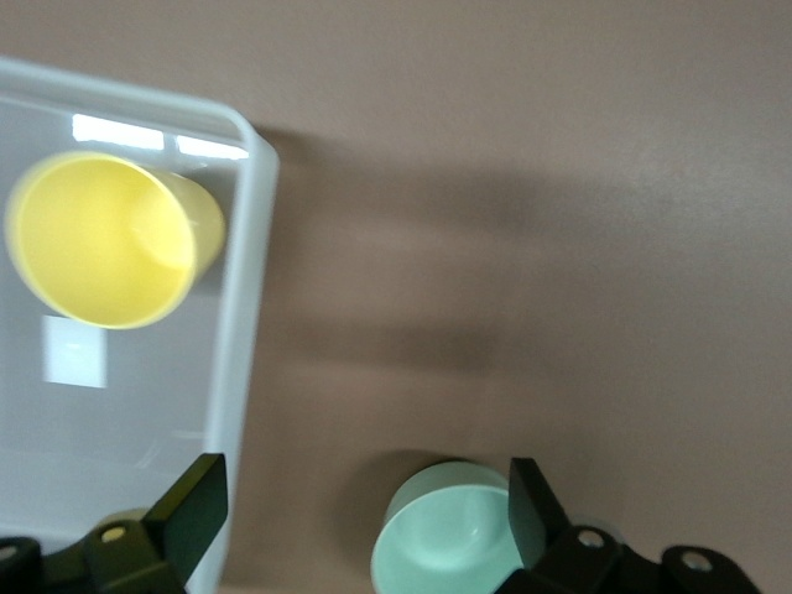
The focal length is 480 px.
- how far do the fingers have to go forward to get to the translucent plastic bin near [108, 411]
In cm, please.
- ~15 cm
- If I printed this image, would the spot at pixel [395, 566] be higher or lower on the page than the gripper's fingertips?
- lower
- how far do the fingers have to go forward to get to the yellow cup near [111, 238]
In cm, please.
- ~10 cm
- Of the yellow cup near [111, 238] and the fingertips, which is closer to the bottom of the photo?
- the fingertips
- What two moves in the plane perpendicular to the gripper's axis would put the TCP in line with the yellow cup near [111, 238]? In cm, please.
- left: 14 cm, up: 9 cm
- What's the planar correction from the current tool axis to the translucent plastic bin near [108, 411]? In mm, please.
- left: 186 mm, down: 25 mm
